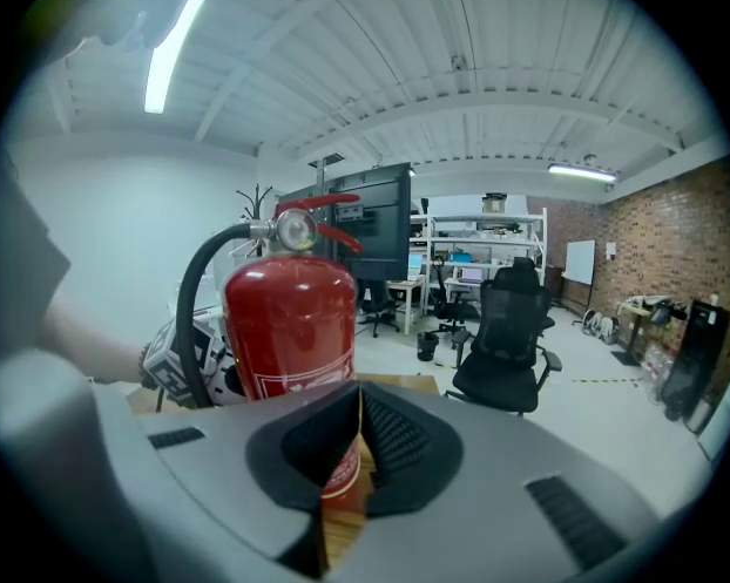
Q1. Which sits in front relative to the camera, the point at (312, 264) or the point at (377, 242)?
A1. point at (312, 264)

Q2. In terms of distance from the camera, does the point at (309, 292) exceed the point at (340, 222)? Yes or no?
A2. No

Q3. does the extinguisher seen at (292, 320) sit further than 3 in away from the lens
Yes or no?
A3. Yes

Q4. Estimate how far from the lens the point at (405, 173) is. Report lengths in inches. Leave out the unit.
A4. 34.6

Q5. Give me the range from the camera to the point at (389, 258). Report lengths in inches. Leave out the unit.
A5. 39.3

